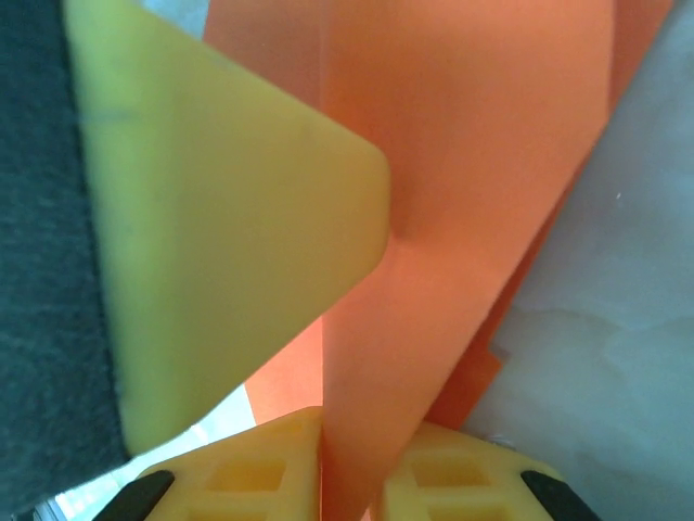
- The spot at pixel (x=423, y=75) and the spot at pixel (x=222, y=428): which is further from the camera?
- The spot at pixel (x=222, y=428)
- Could you check which is nearer to the camera, the spot at pixel (x=344, y=462) or the spot at pixel (x=631, y=183)?
- The spot at pixel (x=631, y=183)
- What's the distance from my viewpoint to the spot at pixel (x=478, y=225)? Measure in metres. No need to be exact.
- Approx. 0.07 m
- For this image, determine the depth of the spot at pixel (x=433, y=452). Measure in metres. No need to be exact.
- Approx. 0.07 m
